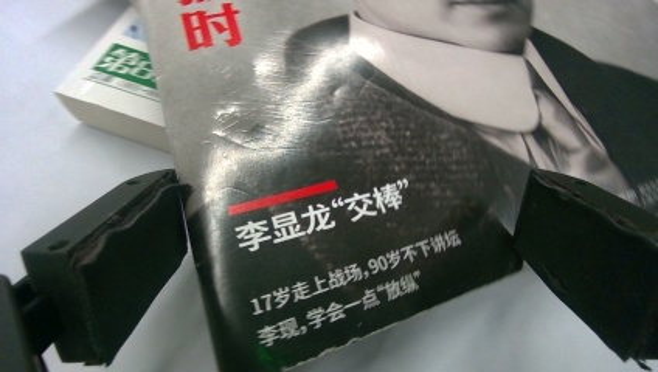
dist the point at (370, 340) to the green label at (126, 67): 12.4 cm.
Euclidean the point at (211, 292)–the point at (173, 194): 2.4 cm.
dist the point at (474, 253) to the point at (238, 349): 6.3 cm.
the point at (317, 206) → the point at (227, 93) length: 3.9 cm.
camera-to-point at (211, 292) distance: 7.5 cm.
